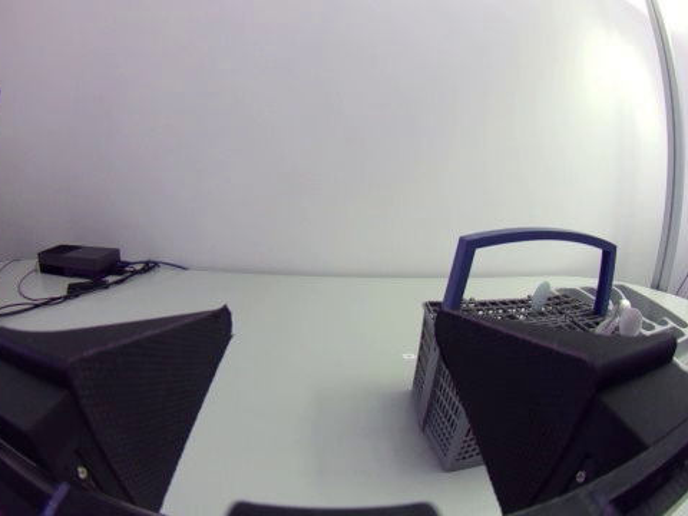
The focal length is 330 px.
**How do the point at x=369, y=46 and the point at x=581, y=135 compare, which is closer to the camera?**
The point at x=369, y=46 is nearer the lens.

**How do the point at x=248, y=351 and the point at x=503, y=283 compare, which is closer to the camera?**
The point at x=248, y=351 is nearer the lens.

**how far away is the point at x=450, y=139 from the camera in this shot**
That's 0.758 m.

